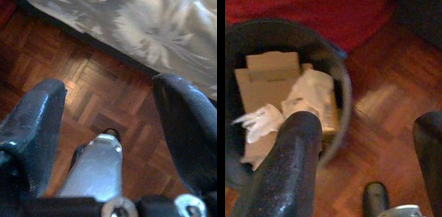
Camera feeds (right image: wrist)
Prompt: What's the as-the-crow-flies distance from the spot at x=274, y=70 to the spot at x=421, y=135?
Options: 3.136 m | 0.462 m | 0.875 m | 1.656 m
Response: 0.462 m

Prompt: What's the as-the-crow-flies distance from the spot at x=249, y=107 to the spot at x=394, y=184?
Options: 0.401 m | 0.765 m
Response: 0.401 m

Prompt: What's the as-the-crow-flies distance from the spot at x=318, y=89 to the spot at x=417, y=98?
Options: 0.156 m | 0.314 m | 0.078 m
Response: 0.314 m

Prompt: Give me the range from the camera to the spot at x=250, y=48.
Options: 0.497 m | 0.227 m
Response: 0.497 m

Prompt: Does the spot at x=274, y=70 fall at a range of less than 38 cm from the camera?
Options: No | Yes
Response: No

